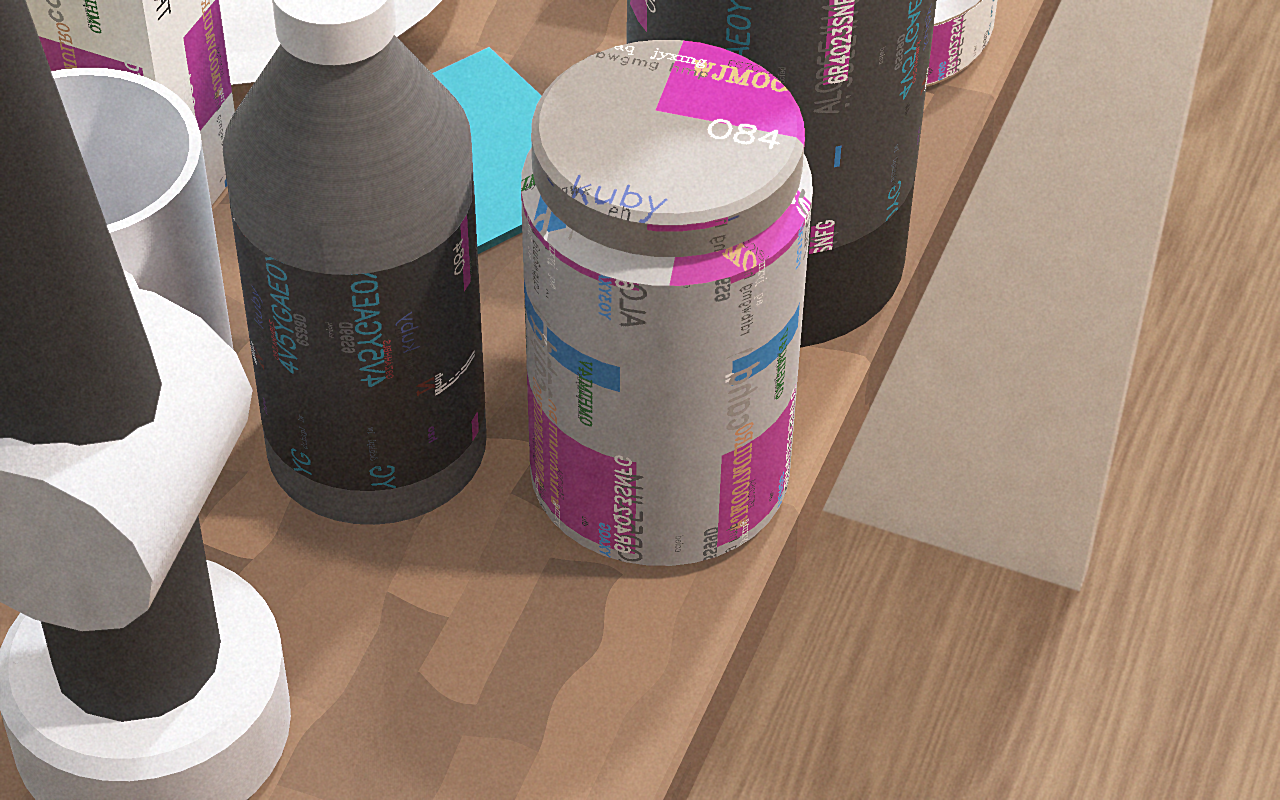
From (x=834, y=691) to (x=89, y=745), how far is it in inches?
43.59

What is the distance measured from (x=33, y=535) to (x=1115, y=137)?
100.4 cm

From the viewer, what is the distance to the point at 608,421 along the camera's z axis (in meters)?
0.69

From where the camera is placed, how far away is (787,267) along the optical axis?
665 mm

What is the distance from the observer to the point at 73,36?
0.77 m

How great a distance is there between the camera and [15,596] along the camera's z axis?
0.61 m

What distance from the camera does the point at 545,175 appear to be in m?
0.65

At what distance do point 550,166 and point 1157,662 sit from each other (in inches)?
46.31

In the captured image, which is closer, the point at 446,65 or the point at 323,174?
the point at 323,174

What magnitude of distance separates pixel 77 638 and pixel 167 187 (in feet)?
0.54

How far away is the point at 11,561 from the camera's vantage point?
602 millimetres

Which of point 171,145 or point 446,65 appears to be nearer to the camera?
point 171,145

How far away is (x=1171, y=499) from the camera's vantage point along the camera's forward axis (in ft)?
6.02

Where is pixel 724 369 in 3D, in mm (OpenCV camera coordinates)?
(22, -8, 675)

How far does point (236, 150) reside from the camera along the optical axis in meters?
0.67

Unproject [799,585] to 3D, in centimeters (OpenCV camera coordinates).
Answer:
(10.8, 12.6, 178.2)

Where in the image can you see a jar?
(664, 298)

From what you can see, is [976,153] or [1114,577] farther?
[1114,577]
